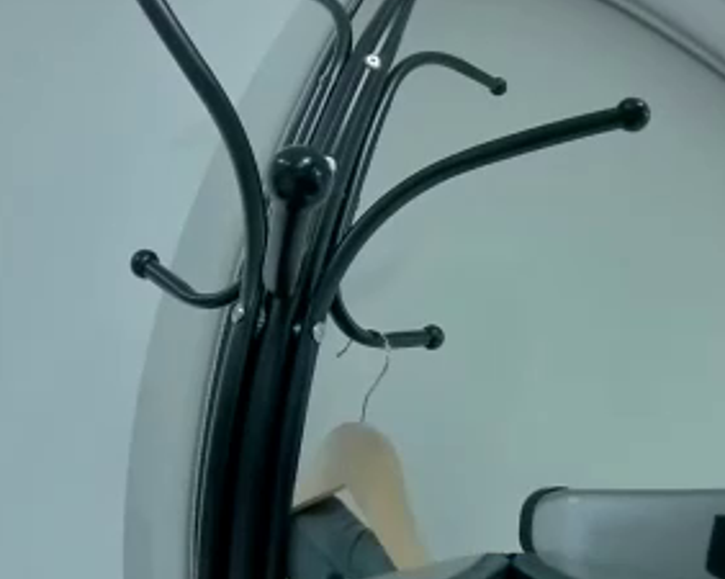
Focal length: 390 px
1. How far does the spot at column 353, row 389 lie from the point of view of this shot?
approximately 60.3cm
2. Which has the larger depth value, the spot at column 474, row 99 or the rack at column 286, row 238?
the spot at column 474, row 99
3. Measure the straight-line distance from the spot at column 512, row 567 to the spot at column 474, row 99.
approximately 85.5cm
